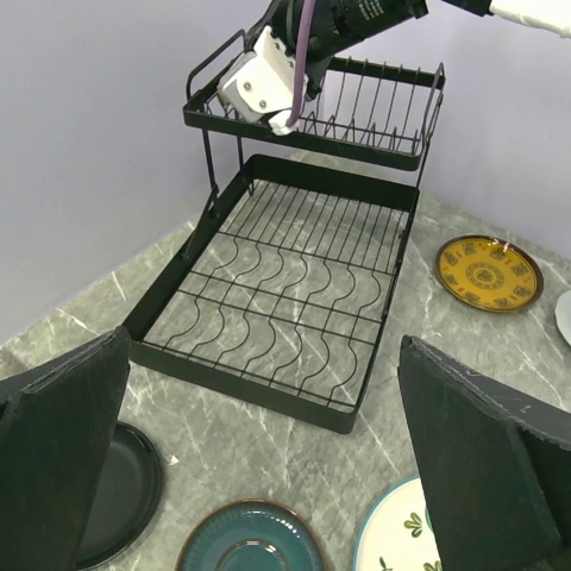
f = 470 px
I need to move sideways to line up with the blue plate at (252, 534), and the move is 0.9 in left.
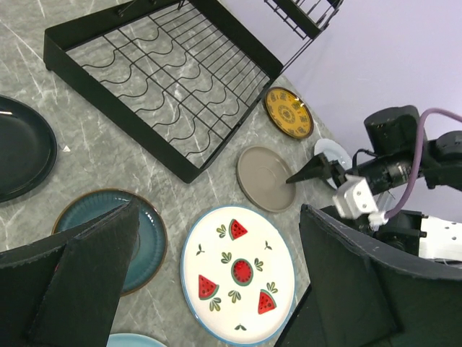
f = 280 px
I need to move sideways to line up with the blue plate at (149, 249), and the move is 4.1 in left.
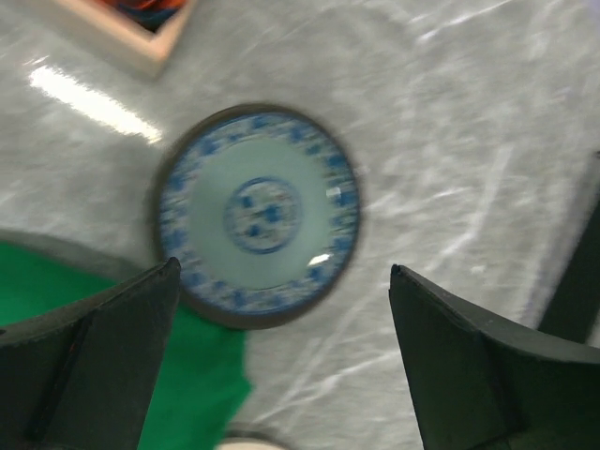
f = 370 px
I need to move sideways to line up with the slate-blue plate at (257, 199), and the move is 0.9 in left.
